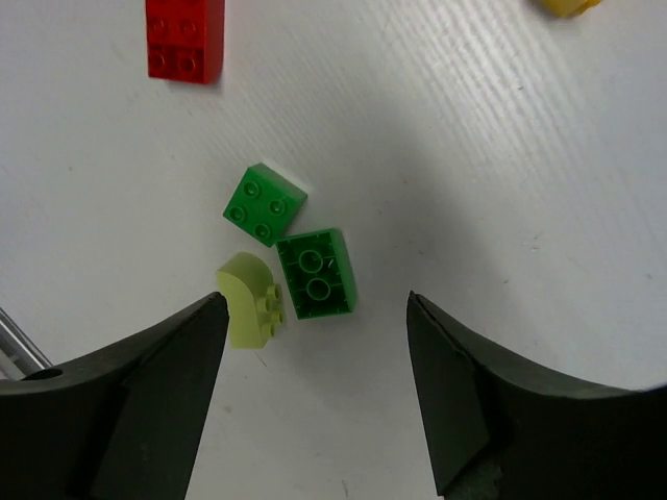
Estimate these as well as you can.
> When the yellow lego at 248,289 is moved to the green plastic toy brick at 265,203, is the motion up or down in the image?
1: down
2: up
2
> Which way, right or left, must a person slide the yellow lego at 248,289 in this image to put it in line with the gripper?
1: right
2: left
1
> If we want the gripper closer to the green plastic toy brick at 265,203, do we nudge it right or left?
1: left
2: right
1
